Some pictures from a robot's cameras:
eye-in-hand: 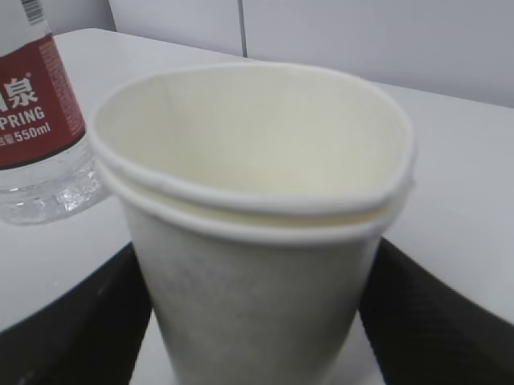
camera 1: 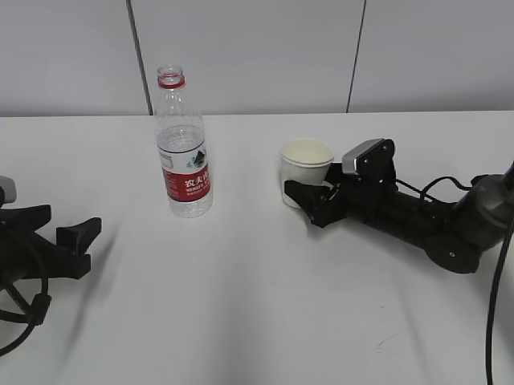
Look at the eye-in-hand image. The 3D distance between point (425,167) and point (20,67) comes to 21.6 centimetres.
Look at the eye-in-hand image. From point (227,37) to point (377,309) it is 42.8 centimetres.
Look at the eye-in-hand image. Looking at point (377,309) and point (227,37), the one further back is point (227,37).
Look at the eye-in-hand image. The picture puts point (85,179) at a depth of 22.0 centimetres.
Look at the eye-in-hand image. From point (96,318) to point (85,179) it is 15.5 centimetres.
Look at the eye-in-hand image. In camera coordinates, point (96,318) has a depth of 8.1 centimetres.
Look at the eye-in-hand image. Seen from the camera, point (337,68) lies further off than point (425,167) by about 16.2 centimetres.
